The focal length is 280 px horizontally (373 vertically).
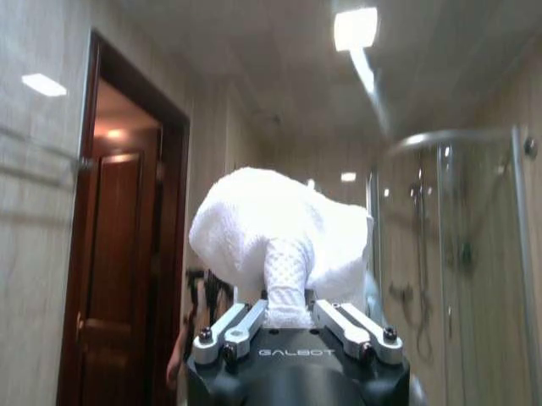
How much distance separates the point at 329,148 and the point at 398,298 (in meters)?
1.197

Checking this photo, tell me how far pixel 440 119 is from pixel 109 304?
2810mm

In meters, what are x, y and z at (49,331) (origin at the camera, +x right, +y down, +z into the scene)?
(-0.866, 0.364, 1.012)

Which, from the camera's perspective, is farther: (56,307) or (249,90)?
(249,90)

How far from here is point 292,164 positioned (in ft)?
9.096

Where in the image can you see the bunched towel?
(284, 233)

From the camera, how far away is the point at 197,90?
202.1 cm

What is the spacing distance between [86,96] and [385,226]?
2104 mm

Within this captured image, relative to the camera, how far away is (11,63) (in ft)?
3.055

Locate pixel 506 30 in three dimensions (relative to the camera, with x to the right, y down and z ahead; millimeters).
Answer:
(1291, -734, 1565)

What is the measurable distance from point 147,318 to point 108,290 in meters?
0.337

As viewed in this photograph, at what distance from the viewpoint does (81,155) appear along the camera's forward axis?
1158 mm

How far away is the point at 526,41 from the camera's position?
1.628 metres

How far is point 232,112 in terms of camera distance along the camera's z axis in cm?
204.3

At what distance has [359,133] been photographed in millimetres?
2611

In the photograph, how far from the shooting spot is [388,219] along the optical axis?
2268mm

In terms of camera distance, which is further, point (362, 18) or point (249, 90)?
point (249, 90)

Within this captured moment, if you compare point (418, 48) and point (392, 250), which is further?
point (392, 250)
